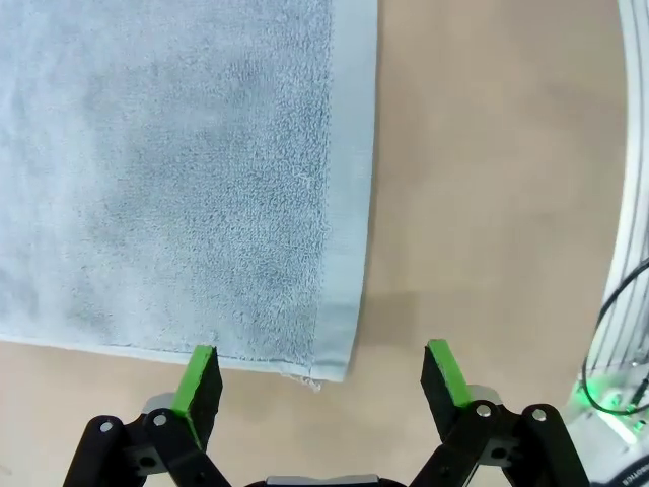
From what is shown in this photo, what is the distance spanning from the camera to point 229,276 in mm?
159

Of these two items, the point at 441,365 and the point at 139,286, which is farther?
the point at 139,286

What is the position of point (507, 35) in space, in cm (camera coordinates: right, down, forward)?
(8.2, -9.5, 13.0)

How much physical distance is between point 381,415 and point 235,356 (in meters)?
0.084

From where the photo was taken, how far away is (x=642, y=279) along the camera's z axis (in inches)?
12.36

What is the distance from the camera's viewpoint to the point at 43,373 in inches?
6.93

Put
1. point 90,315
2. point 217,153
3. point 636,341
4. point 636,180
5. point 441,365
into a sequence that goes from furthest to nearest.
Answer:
point 636,341, point 636,180, point 90,315, point 217,153, point 441,365

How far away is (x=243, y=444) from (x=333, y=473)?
58mm

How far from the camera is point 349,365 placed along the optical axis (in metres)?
0.173

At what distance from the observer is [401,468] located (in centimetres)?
19.7

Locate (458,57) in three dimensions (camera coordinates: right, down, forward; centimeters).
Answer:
(5.7, -8.1, 13.3)

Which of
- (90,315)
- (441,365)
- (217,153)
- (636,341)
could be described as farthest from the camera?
(636,341)

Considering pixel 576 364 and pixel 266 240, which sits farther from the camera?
pixel 576 364

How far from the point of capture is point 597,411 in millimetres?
335

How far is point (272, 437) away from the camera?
0.612ft

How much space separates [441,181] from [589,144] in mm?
85

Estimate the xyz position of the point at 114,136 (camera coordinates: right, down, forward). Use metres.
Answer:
(-0.093, -0.050, 0.140)

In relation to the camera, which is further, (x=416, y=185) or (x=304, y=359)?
(x=304, y=359)

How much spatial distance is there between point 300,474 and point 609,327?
0.374 meters

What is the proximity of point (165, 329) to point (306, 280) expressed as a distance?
7.5 cm

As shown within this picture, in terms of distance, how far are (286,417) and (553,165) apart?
18.5 cm

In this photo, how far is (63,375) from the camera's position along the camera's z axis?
176 mm

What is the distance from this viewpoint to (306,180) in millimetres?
148
